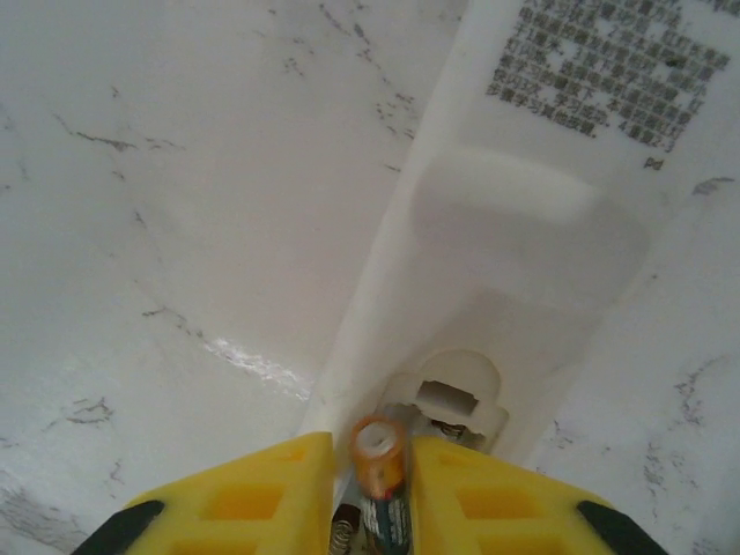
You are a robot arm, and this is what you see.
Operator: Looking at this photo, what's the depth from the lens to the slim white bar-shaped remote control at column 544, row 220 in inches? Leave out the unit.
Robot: 3.1
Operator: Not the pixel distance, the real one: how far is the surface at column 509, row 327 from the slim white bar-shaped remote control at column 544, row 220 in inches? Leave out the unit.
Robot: 0.8
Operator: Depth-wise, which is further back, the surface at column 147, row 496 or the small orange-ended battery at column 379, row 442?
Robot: small orange-ended battery at column 379, row 442
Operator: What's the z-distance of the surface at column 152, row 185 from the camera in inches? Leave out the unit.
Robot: 3.9
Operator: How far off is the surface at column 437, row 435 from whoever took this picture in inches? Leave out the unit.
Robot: 3.6
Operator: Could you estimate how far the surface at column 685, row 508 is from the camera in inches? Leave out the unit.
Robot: 4.7
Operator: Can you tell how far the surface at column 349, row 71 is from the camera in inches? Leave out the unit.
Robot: 3.5
